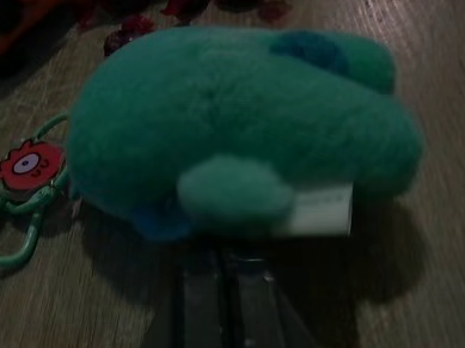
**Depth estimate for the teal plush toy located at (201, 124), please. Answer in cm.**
10.6 centimetres.

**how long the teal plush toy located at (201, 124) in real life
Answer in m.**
0.082 metres.

